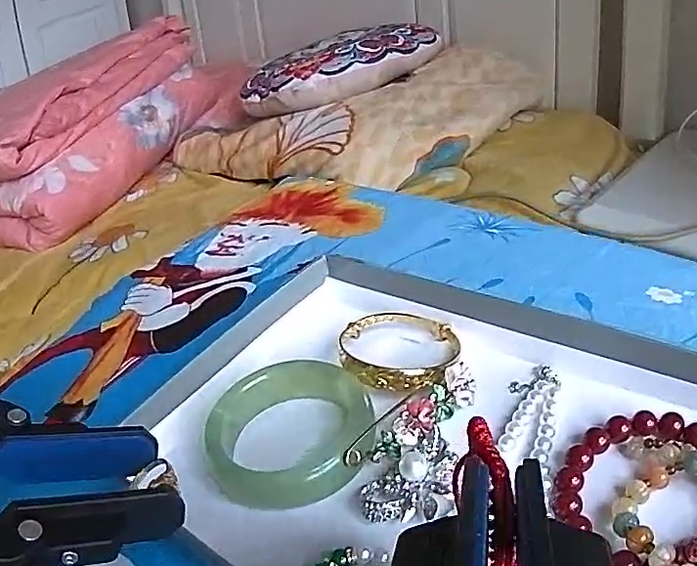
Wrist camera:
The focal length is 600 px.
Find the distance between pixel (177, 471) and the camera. 27.0 centimeters
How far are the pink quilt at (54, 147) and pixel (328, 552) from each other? 99.2 centimeters
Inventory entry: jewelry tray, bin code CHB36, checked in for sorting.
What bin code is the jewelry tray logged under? The jewelry tray is logged under bin code CHB36.
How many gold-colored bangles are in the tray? Just one
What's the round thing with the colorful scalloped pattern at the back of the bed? It's a round cushion with a patterned top.
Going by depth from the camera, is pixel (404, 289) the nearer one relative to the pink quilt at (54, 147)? Yes
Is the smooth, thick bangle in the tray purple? No, the smooth, thick bangle is pale green.
